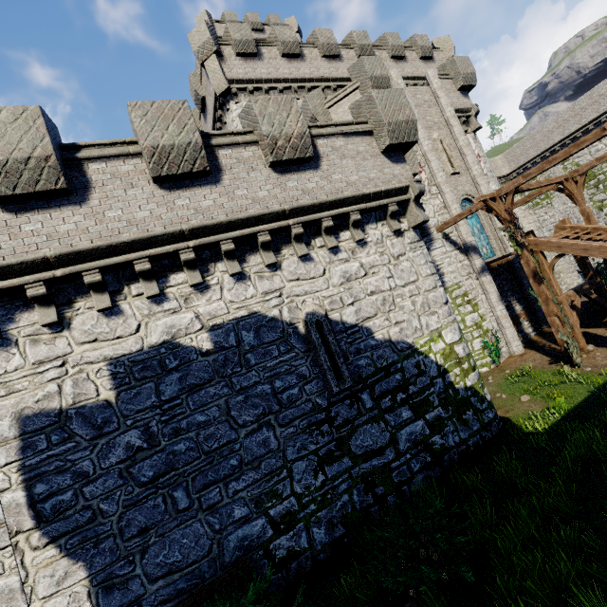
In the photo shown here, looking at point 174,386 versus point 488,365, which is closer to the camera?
point 174,386

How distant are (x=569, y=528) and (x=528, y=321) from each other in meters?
14.3

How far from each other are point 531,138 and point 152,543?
46.7 metres

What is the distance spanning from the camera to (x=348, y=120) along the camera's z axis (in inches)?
384

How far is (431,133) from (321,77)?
8301 mm

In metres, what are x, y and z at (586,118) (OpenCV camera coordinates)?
(27.87, -18.25, 29.88)

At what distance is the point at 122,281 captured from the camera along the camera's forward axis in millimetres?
7035

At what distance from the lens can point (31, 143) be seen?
240 inches

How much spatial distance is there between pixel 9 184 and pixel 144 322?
3.65 meters

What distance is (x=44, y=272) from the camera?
6234 mm

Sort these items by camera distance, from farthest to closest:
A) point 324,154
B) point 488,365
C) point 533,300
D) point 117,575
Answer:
point 533,300 > point 488,365 > point 324,154 > point 117,575

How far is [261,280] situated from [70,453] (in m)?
5.46

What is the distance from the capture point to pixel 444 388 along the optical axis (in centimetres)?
935

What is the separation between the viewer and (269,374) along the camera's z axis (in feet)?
25.2

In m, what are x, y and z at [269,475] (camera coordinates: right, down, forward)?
(-0.80, 4.07, 7.17)

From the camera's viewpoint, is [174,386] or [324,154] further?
[324,154]

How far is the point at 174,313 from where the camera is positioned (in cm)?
725

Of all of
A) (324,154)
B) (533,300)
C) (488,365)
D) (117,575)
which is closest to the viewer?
(117,575)

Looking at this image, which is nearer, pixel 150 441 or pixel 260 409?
pixel 150 441

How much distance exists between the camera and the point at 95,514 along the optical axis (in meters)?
5.97

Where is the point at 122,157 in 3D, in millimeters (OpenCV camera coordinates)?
(-4258, -3431, 7152)

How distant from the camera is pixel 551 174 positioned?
3409 cm

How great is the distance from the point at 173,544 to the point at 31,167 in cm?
819
